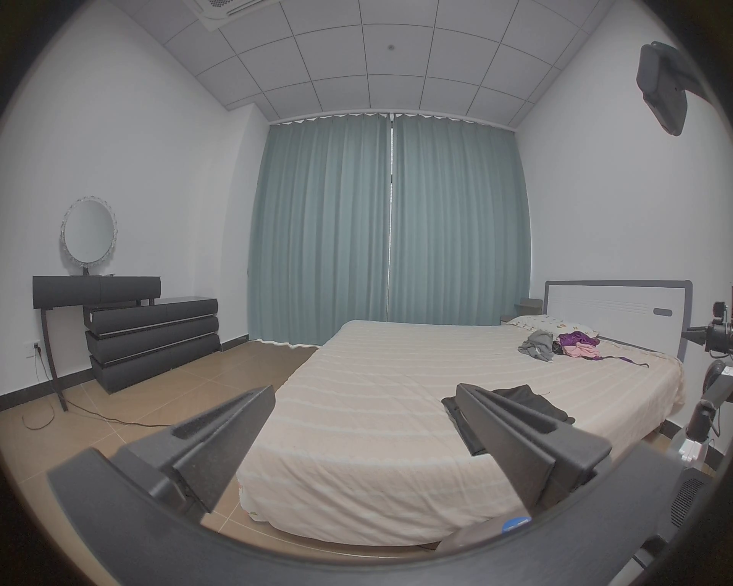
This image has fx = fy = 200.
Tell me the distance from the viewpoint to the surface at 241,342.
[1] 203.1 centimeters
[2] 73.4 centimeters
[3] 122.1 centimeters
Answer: 1
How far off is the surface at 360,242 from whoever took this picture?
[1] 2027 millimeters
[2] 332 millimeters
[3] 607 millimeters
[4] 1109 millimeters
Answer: 1
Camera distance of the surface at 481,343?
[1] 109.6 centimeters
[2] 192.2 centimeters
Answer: 1
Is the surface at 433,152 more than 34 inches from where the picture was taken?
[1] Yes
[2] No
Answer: 1
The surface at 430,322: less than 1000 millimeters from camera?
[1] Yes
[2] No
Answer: 2
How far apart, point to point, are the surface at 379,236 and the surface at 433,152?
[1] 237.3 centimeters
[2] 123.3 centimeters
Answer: 2
